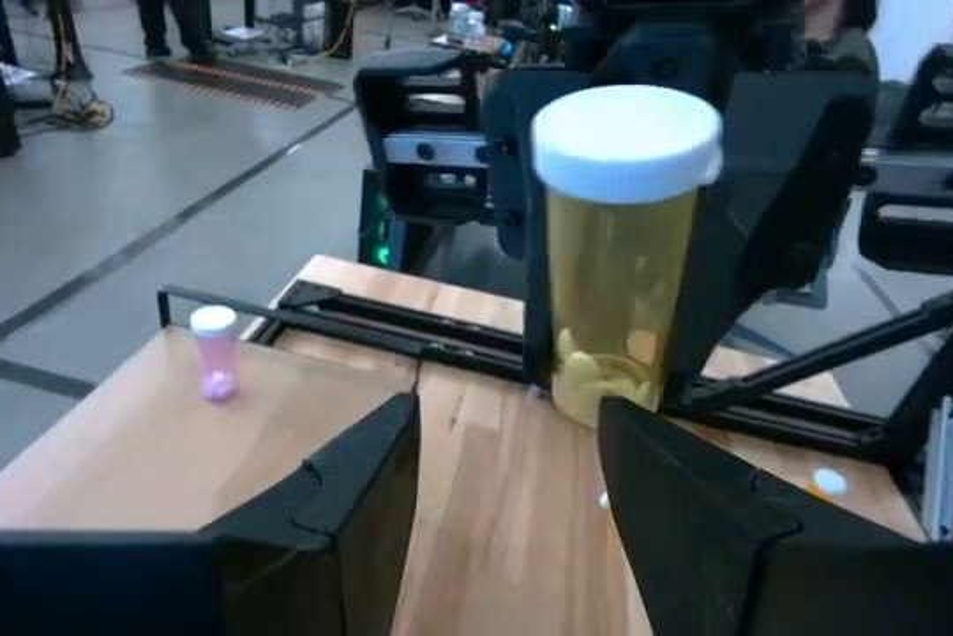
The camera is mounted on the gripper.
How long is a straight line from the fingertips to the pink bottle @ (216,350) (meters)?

approximately 0.306 m

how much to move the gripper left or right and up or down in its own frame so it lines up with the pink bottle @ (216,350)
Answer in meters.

0.172 m to the left; 0.085 m down

